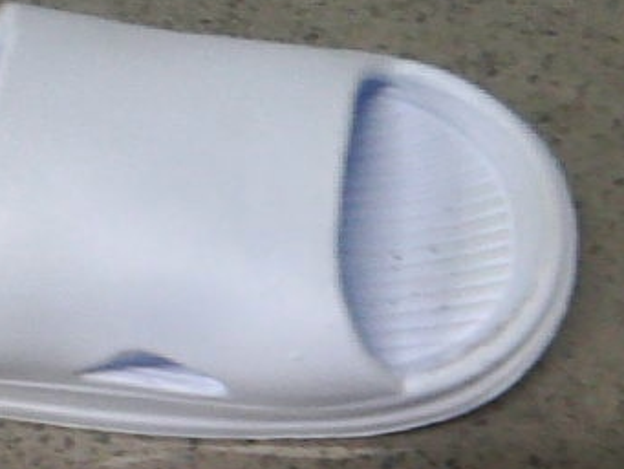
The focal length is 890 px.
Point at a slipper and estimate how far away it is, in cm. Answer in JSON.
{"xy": [90, 224], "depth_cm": 17.6}
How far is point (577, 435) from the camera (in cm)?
20.0
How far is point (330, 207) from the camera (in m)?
0.18
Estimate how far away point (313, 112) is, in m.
0.19
